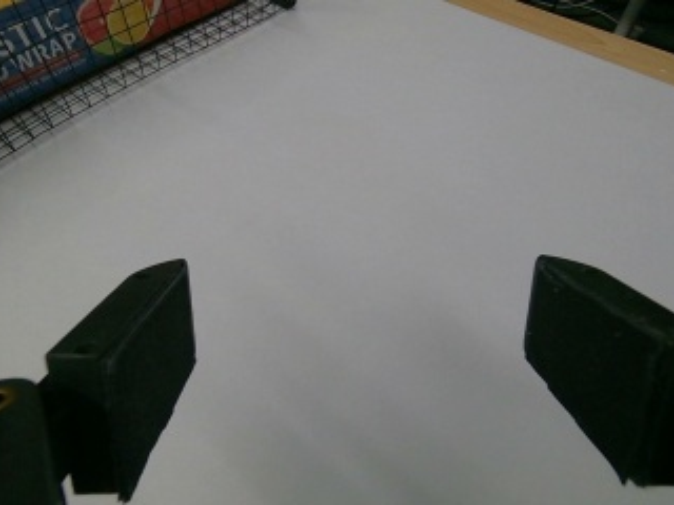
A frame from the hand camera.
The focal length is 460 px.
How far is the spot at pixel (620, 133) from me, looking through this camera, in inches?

10.8 inches

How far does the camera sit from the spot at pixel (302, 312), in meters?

0.206 meters

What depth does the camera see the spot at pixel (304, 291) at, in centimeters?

21.2 centimeters

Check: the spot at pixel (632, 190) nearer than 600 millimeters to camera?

yes

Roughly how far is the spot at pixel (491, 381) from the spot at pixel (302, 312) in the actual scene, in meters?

0.085 meters

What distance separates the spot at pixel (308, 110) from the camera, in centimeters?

28.6 centimeters

